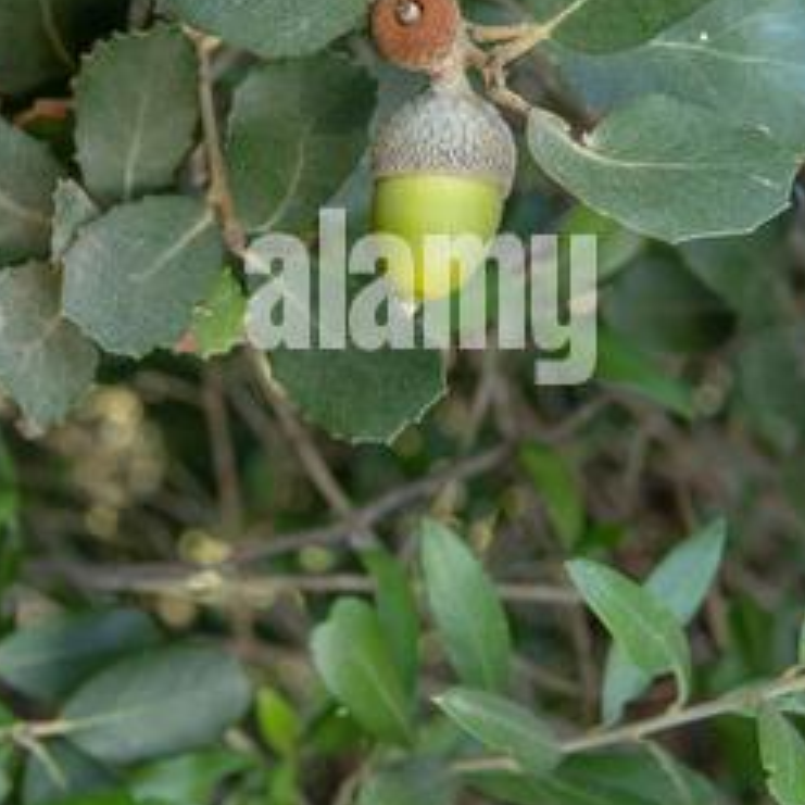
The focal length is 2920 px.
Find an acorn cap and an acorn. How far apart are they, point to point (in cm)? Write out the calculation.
Acorn cap: at (448, 138), depth ≈ 32.8 cm
Acorn: at (441, 187), depth ≈ 32.9 cm
Offset in the image plane ≈ 0.5 cm
Depth offset = 32.9 - 32.8 = 0.1 cm
Straight-line distance = √(offset in the image plane² + depth offset²) = √(0.5² + 0.1²) = 0.5 cm
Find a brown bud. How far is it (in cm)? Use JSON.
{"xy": [415, 24], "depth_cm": 32.8}
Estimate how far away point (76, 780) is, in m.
0.433
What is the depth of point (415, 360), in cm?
36.0
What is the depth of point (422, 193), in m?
0.331
